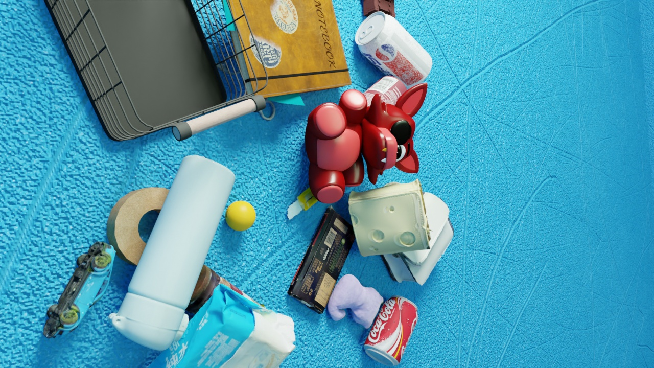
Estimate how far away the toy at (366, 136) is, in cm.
70.4
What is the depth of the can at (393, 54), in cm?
82.5
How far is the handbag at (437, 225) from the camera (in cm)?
83.7
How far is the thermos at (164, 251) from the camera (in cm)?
51.8
